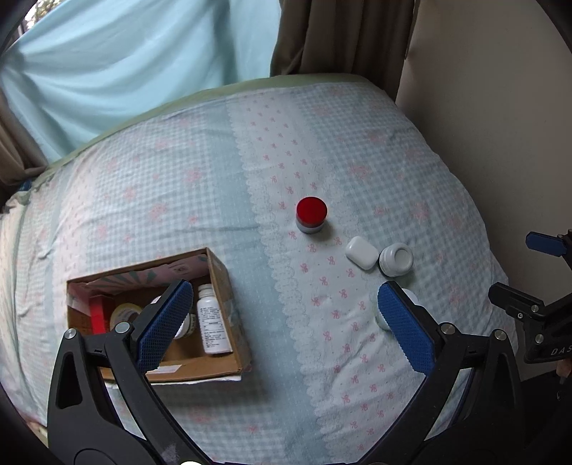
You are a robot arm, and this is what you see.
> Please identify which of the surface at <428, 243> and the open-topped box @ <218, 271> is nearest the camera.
The open-topped box @ <218, 271>.
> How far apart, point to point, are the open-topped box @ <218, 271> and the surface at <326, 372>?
About 231 mm.
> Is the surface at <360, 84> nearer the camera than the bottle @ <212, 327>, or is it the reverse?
The bottle @ <212, 327>.
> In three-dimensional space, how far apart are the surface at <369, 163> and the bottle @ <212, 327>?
About 441 mm.
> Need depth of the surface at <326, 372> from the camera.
About 283 mm.
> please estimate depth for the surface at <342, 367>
About 286 mm.
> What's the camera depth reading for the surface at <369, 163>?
About 454 mm.
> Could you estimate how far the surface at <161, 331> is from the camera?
About 74 mm.
